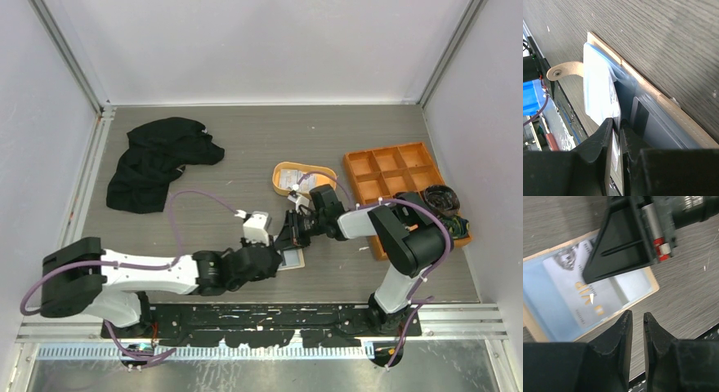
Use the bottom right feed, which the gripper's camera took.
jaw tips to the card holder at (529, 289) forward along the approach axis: 3.6 centimetres
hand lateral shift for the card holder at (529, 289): 11.0 centimetres to the left
